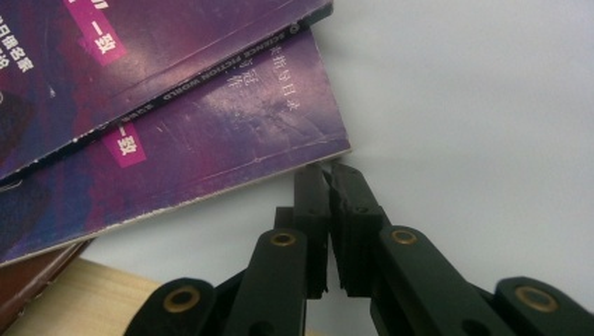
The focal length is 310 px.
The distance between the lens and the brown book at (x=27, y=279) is 14 cm.
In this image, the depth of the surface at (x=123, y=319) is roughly 14 cm.
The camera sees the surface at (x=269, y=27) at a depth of 11 cm.
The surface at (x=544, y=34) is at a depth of 13 cm.
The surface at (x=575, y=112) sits 13 cm from the camera.
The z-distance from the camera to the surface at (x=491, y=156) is 13 cm.
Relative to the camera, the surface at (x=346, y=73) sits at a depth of 14 cm.
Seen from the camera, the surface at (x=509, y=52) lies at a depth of 13 cm.
